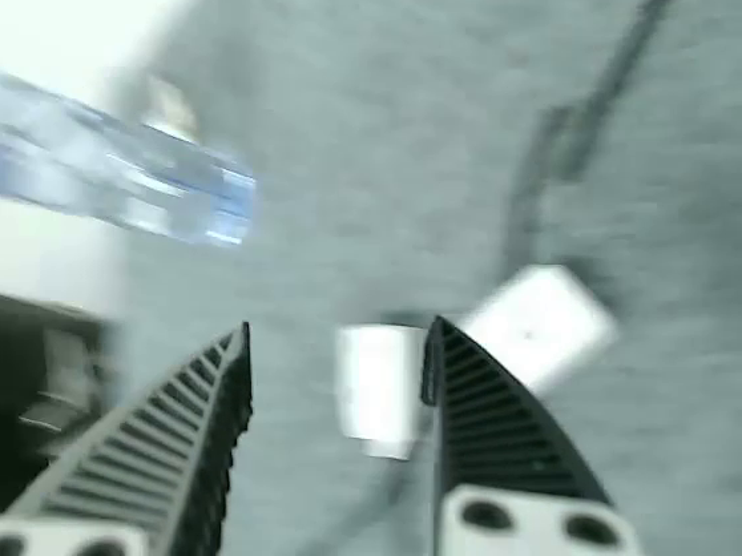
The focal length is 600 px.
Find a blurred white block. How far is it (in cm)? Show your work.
Pixel: (376, 389)
Edges: (373, 456), (381, 324)
Size in pixels = √((381 − 373)² + (456 − 324)²) = 132 px
True size ≈ 6.3 cm
Depth = focal length × true size / size in pixels = 600 × 6.3 / 132 = 28.6 cm
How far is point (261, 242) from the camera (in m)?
0.36
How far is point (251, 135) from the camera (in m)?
0.39
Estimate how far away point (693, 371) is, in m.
0.19
